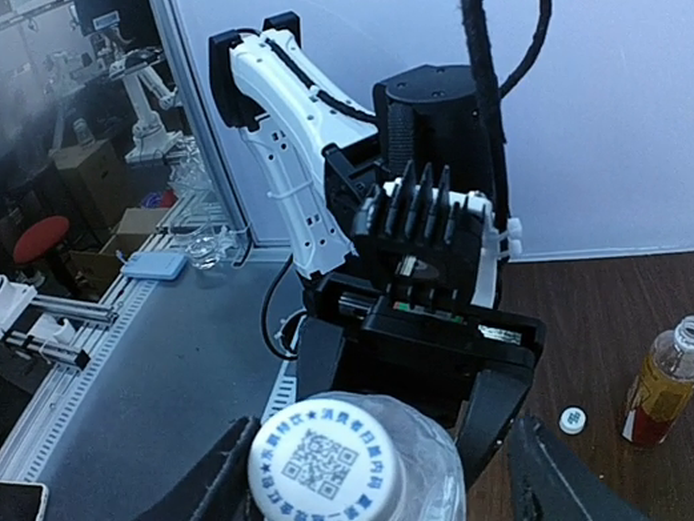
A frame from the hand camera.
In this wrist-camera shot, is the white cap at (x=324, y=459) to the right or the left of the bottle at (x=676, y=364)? Left.
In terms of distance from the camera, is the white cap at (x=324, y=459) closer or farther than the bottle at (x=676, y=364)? Closer.
